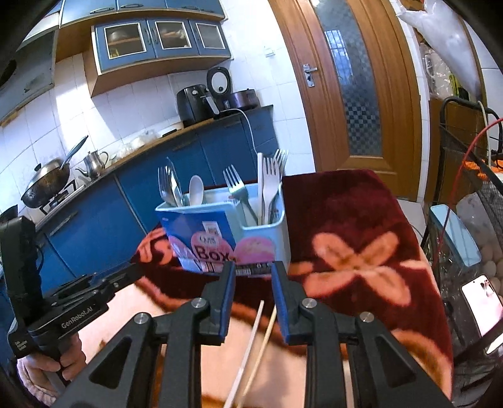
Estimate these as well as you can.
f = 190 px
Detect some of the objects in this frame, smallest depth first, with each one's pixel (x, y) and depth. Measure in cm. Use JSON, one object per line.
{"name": "light blue storage box", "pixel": [212, 233], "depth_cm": 22.8}
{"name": "silver fork", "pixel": [272, 175], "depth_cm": 25.0}
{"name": "silver fork", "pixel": [237, 188], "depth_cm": 27.7}
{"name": "silver fork", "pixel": [166, 194], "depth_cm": 29.8}
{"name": "silver kettle", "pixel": [95, 167], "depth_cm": 78.6}
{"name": "black air fryer", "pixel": [196, 104], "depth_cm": 103.5}
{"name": "black rice cooker", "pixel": [219, 83], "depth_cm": 126.4}

